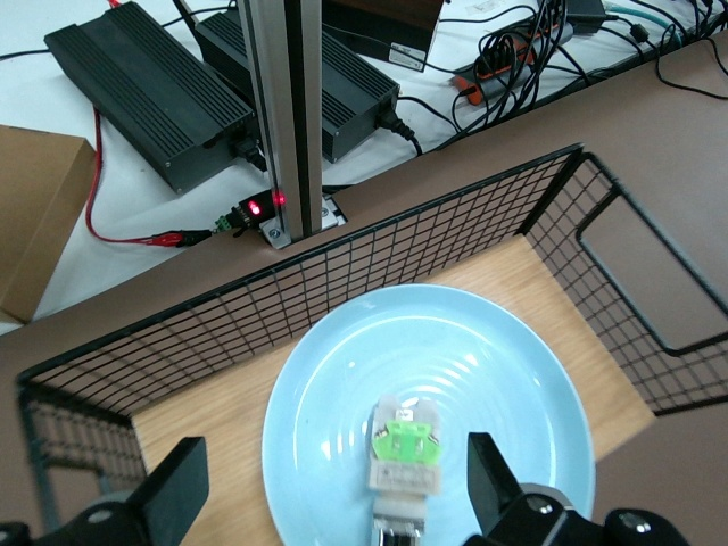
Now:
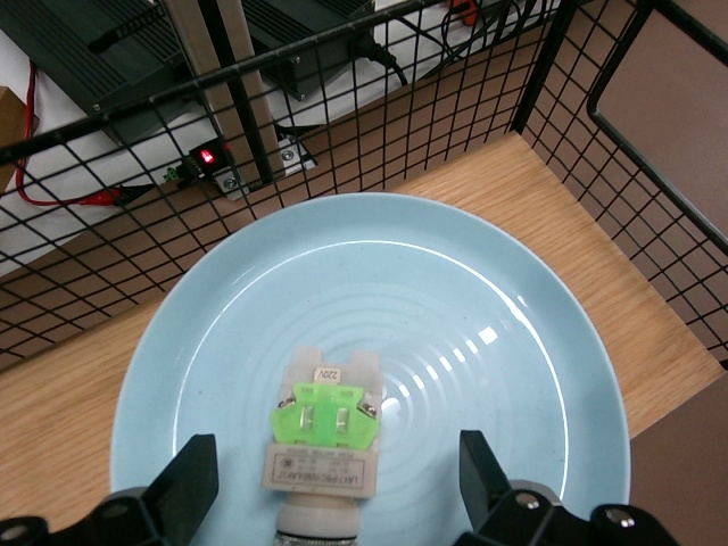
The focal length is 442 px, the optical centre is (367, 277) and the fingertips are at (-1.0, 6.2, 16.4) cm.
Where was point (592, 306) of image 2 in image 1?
[571, 369]
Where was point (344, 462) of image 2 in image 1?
[421, 472]
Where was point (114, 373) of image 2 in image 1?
[242, 405]
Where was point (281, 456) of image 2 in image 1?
[381, 468]
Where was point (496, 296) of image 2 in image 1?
[508, 359]
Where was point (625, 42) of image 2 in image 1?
[602, 206]
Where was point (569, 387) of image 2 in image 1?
[556, 426]
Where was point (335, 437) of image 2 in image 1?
[415, 456]
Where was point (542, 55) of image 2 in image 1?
[545, 193]
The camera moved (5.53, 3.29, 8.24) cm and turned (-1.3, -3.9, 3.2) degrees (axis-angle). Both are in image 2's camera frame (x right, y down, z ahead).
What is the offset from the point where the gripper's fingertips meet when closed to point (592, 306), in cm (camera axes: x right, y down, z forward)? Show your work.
In image 1: (571, 369)
Lens distortion: small
Without the rotation = (571, 369) rotated by (1.3, 3.9, -3.2) degrees = (613, 349)
Parallax in y = 349 - 306 = 43 px
Pixels from centre = 349 - 277 = 72 px
Depth = (focal length · move down - pixels from centre · move ahead) / parallax = (442 · 3.29 - 72 · 8.24) / 43 = (1454.18 - 593.28) / 43 = 860.9 / 43 = 20.0 cm
Right of the camera = (x - centre x) · depth / focal length = (592 - 367) · 20.0 / 442 = 10.2 cm
Down from the camera = (y - centre y) · depth / focal length = (306 - 277) · 20.0 / 442 = 1.3 cm
From the fingertips = (right, down, depth) - fingertips = (10.2, 1.3, 20.0) - (-1.0, 6.2, 16.4) = (11.2, -4.9, 3.6) cm
Would the fingertips close on that exact spot? no
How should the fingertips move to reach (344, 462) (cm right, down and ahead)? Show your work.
In image 1: (421, 472)
Lens distortion: small
Without the rotation = (421, 472) rotated by (1.3, 3.9, -3.2) degrees = (462, 458)
Parallax in x = 462 - 344 = 118 px
Pixels from centre = 462 - 367 = 95 px
Depth = (focal length · move right - pixels from centre · move ahead) / parallax = (442 · 5.53 - 95 · 8.24) / 118 = (2444.26 - 782.8) / 118 = 1661.46 / 118 = 14.1 cm
Right of the camera = (x - centre x) · depth / focal length = (344 - 367) · 14.1 / 442 = -0.7 cm
Down from the camera = (y - centre y) · depth / focal length = (462 - 277) · 14.1 / 442 = 5.9 cm
From the fingertips = (right, down, depth) - fingertips = (-0.7, 5.9, 14.1) - (-1.0, 6.2, 16.4) = (0.3, -0.3, -2.3) cm
Would the fingertips close on that exact spot? yes
